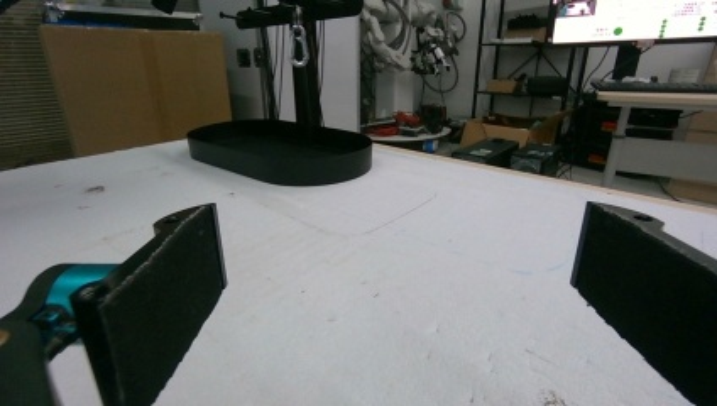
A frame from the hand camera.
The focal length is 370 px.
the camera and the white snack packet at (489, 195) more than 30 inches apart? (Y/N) I can't see the white snack packet here.
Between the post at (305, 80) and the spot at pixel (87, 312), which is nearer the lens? the spot at pixel (87, 312)
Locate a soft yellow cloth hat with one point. I don't see a soft yellow cloth hat.
